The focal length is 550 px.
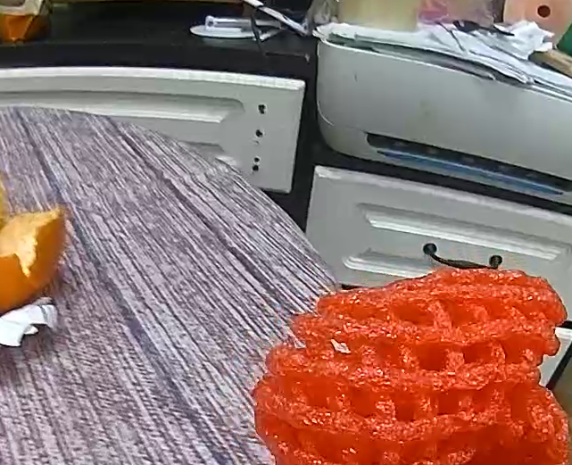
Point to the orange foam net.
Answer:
(414, 410)

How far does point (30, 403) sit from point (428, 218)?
577 mm

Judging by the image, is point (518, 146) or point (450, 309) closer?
point (450, 309)

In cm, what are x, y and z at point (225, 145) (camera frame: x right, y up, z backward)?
(-7.6, 11.0, -67.4)

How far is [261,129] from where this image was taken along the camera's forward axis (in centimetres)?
65.8

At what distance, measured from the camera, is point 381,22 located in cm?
62.6

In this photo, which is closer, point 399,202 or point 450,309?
point 450,309

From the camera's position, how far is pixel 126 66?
0.649 meters

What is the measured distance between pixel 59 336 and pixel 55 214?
58mm

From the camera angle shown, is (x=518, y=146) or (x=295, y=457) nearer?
(x=295, y=457)

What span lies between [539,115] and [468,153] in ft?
0.317

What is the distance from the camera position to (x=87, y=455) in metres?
0.192

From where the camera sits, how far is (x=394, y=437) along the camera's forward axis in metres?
0.081

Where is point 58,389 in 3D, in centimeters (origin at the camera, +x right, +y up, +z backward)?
(-10.2, -6.4, -22.0)

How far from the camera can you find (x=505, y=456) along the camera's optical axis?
0.094 m

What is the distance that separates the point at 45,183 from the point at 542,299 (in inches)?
14.53

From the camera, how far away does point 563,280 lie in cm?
71.6

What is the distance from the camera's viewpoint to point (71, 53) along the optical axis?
25.49 inches
